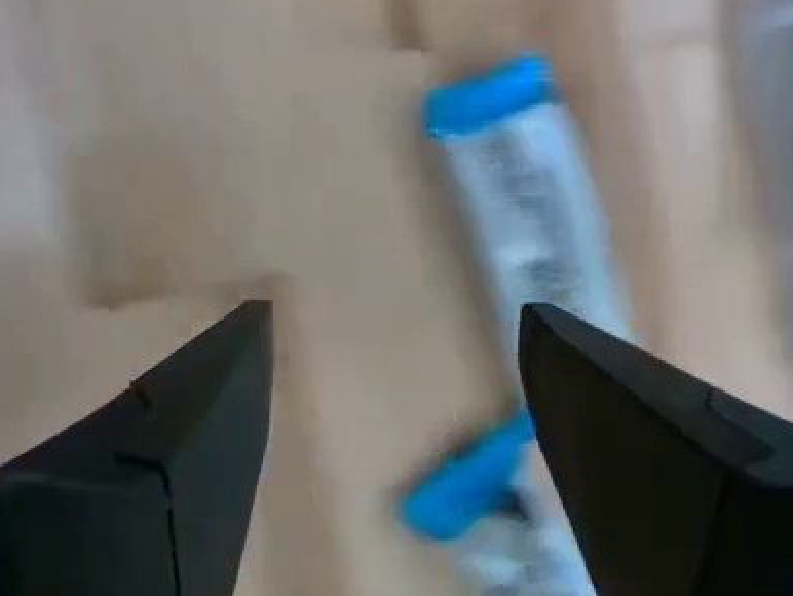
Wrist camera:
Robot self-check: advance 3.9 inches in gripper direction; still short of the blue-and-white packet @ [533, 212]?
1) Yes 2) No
2)

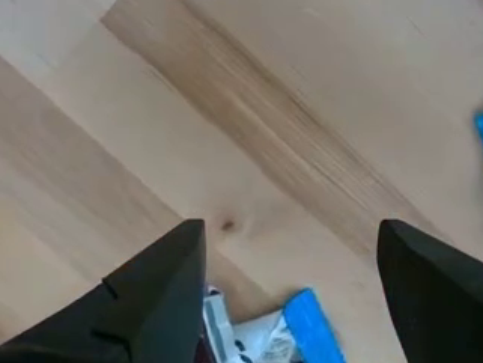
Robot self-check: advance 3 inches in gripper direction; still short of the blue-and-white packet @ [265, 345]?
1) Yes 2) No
2)

